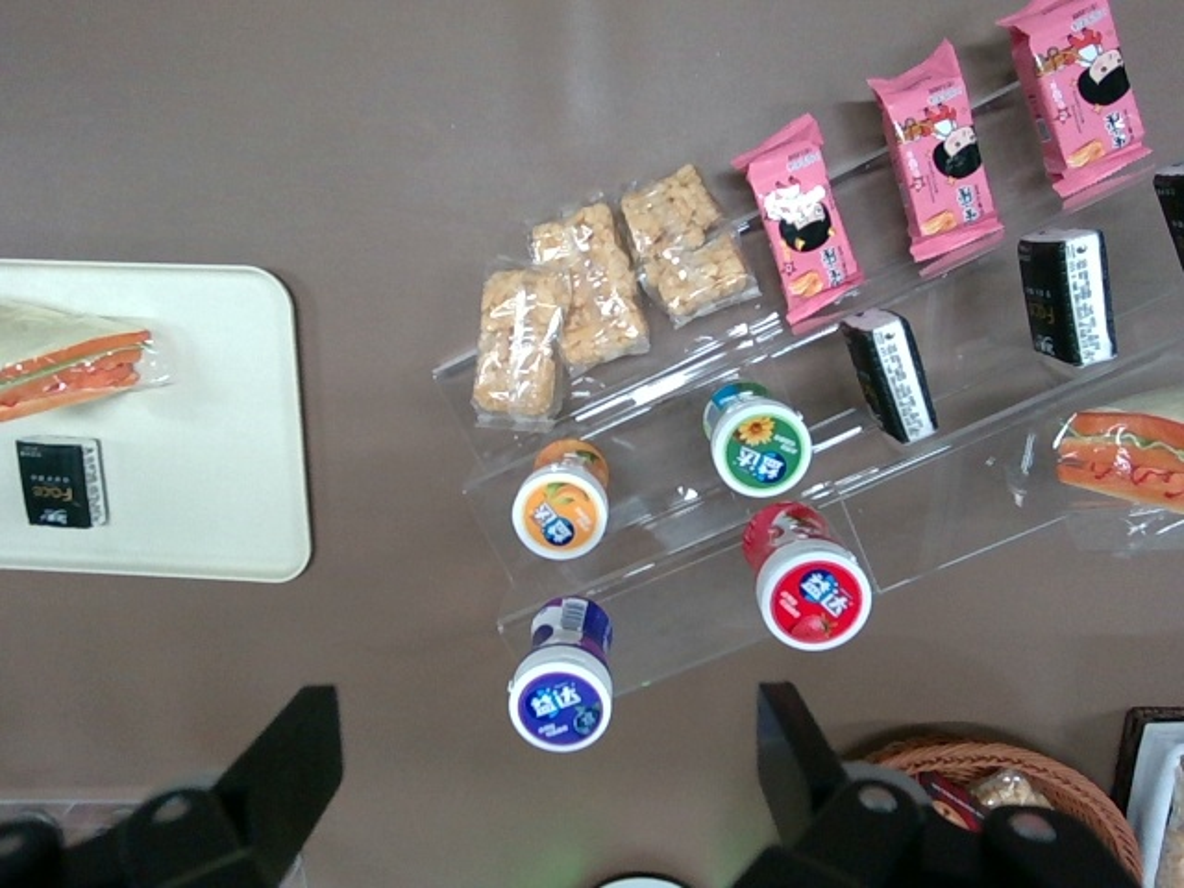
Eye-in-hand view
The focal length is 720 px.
Moving the tray at column 204, row 407 over to the green gum requires a horizontal shift in the frame to the right.
Left/right direction to push the green gum to the orange-lidded bottle at column 561, row 502: left.
the depth move for the green gum to reach the tray at column 204, row 407, relative to the camera, is farther
Going from the orange-lidded bottle at column 561, row 502 to the black packet at column 887, row 374 in camera left/right, up/down and forward/back terms: 0.19 m right, 0.07 m up and 0.00 m forward.
From the camera's view, relative to the blue-lidded bottle at column 561, row 689, the tray at column 204, row 407 is on the left.
